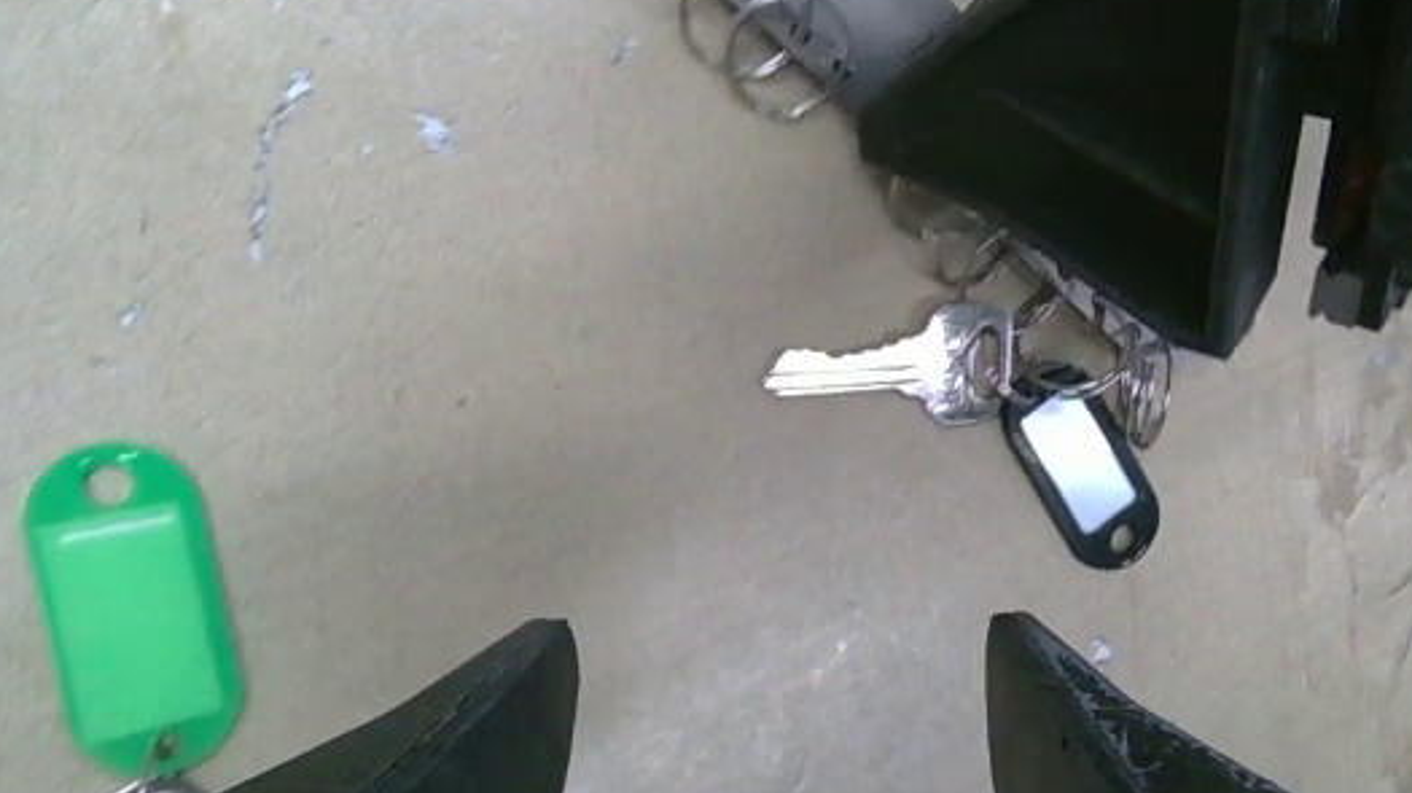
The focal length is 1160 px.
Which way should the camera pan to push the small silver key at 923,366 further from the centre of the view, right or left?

left

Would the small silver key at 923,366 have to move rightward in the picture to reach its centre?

no

